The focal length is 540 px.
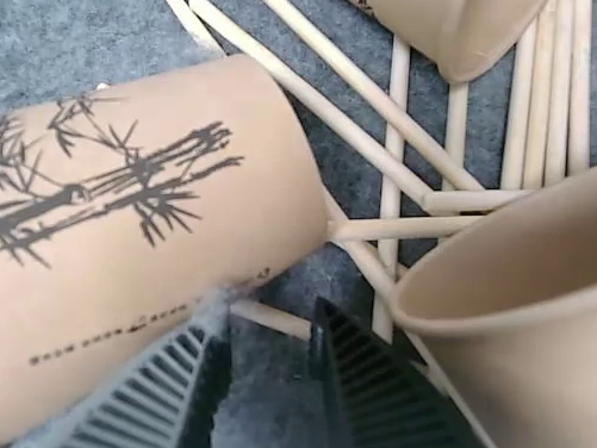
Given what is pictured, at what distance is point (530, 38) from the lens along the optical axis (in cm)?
18.0

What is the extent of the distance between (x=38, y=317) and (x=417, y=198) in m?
0.110

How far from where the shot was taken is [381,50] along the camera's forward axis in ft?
0.604

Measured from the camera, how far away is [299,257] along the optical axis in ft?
0.436

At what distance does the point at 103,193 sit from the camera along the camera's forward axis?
10.3 cm

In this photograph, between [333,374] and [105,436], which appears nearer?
[105,436]

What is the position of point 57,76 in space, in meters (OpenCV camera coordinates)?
(-0.080, -0.049, 0.177)

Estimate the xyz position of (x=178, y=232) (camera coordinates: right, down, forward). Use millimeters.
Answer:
(-24, 2, 108)

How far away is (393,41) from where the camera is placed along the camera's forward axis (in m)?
0.184

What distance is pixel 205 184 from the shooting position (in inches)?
4.33

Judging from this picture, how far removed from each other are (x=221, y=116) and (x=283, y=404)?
0.266 feet

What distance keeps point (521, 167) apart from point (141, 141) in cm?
11.7

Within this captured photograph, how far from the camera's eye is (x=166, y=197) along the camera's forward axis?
10.7 centimetres

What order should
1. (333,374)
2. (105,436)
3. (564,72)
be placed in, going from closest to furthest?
(105,436) → (333,374) → (564,72)

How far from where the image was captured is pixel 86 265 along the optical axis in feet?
0.329

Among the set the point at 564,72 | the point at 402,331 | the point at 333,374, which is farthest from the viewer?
the point at 564,72

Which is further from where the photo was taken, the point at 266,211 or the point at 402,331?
the point at 402,331

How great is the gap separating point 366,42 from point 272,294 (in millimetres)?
92

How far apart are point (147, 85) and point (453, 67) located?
0.288 feet

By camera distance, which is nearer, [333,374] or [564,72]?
[333,374]

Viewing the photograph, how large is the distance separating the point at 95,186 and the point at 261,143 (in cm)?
3.5

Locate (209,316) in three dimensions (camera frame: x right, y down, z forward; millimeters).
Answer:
(-20, 20, 116)

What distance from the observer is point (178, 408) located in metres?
0.089
